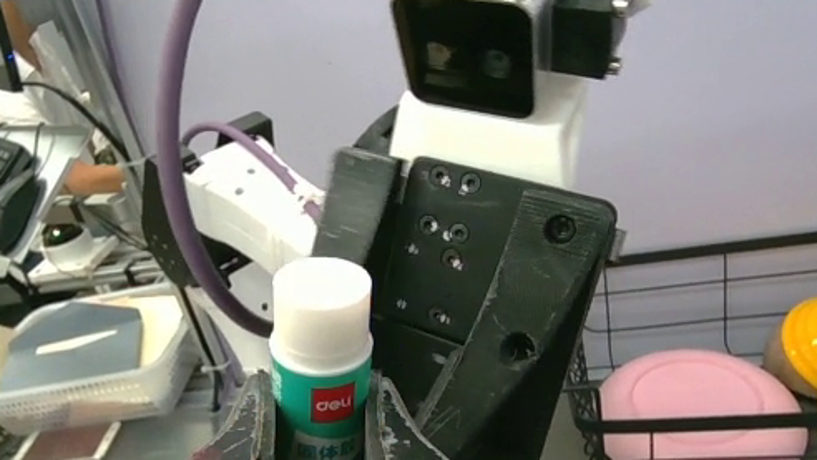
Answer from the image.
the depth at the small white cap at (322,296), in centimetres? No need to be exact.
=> Its depth is about 11 cm.
